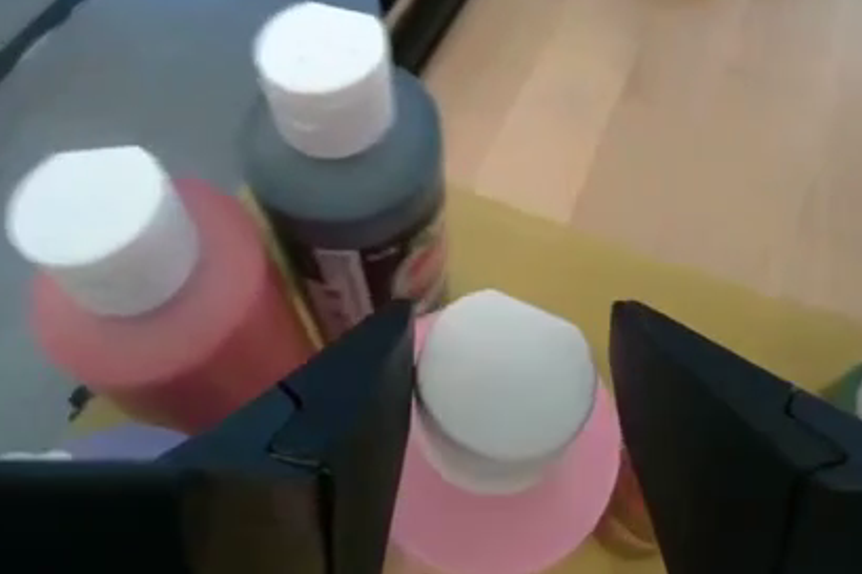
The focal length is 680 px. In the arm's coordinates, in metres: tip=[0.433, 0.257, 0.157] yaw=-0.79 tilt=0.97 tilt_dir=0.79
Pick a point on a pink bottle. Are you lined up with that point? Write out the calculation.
Pink bottle: at (503, 377)
Going straight down, the gripper lands at: (484, 530)
Gap right in the picture ≈ -0.002 m
Gap up in the picture ≈ -0.015 m (measured parallel to the ground, though from here the point appears above the landing spot)
Picture right, in the arm's axes = (cos(yaw), sin(yaw)) = (cos(-0.79), sin(-0.79)) = (0.704, -0.710)
Picture up, in the arm's axes = (-sin(yaw), cos(yaw)) = (0.710, 0.704)
Move = gap right * picture right + gap up * picture up = -0.002 * (0.704, -0.710) + (-0.015) * (0.710, 0.704) = (-0.012, -0.009) m
Goal = tip + move = (0.433, 0.257) + (-0.012, -0.009) = (0.421, 0.248) m
Length of the move = sqrt((-0.012)^2 + (-0.009)^2) = 0.015 m
Lined up (within 0.02 m)? 0.015 < 0.02, so yes
